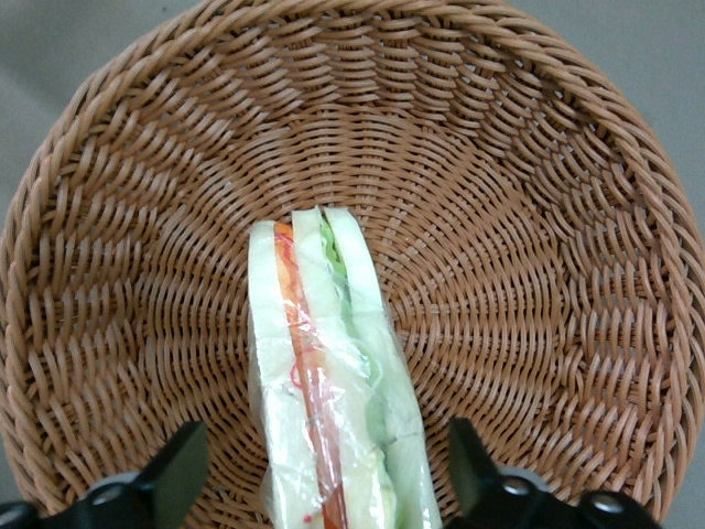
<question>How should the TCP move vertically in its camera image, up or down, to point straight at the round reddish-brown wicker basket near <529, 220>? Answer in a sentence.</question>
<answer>It's up.</answer>
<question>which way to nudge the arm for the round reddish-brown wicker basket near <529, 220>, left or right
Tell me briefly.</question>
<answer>Going by the photo, right.</answer>
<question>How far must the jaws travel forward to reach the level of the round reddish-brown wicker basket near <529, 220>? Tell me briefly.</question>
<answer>Close to 2.4 in.</answer>
